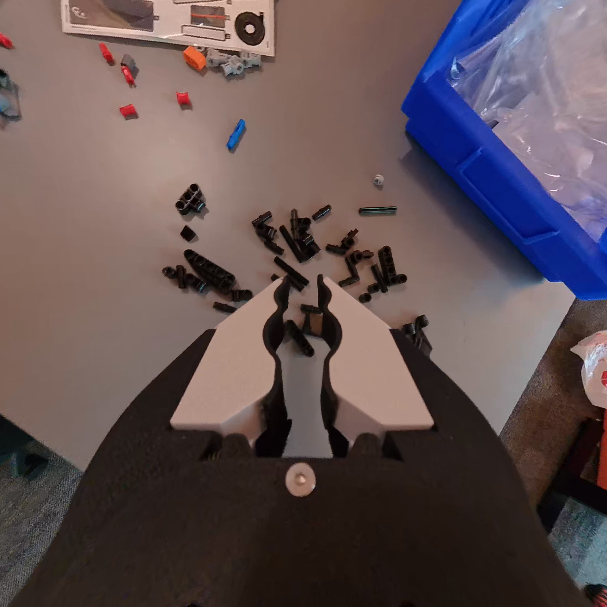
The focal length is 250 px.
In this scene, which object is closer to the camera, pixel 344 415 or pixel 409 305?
pixel 344 415

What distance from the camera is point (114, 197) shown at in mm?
179

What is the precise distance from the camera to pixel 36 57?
7.08 inches

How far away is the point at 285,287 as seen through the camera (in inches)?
4.85

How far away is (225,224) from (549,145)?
22.4cm

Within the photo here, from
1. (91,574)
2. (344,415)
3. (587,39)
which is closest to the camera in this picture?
(91,574)

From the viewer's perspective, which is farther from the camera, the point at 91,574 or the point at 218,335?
the point at 218,335

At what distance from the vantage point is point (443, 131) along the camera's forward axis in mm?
180

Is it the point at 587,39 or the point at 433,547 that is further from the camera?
the point at 587,39

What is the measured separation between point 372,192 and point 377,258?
56 millimetres

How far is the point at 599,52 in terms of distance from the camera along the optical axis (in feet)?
0.52

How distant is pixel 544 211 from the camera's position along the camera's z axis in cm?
17.0

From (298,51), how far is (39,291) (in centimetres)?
26.7

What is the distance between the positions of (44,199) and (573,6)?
1.183 ft

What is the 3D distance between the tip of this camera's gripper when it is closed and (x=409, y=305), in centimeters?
10.2

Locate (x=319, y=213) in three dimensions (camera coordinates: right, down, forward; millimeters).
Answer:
(12, -69, 196)

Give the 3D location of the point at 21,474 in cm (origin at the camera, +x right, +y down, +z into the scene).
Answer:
(-80.7, 48.9, 72.9)

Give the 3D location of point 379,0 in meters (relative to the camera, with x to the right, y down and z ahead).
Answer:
(0.068, -0.271, 0.228)

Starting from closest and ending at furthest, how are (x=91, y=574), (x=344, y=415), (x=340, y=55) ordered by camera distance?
(x=91, y=574) < (x=344, y=415) < (x=340, y=55)

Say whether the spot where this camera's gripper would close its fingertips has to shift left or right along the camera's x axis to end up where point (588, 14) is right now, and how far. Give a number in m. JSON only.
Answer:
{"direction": "right", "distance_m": 0.176}

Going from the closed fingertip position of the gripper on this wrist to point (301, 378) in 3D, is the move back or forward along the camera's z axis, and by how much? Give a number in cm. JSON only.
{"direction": "forward", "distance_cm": 3.5}

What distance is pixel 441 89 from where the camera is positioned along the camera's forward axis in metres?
0.17

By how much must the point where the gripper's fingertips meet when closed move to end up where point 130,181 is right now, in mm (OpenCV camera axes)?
(-124, -72, 30)

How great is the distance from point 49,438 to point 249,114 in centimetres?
26.4

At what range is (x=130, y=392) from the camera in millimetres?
169

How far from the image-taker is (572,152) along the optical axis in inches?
6.34

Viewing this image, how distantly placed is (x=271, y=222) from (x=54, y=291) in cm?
15.3
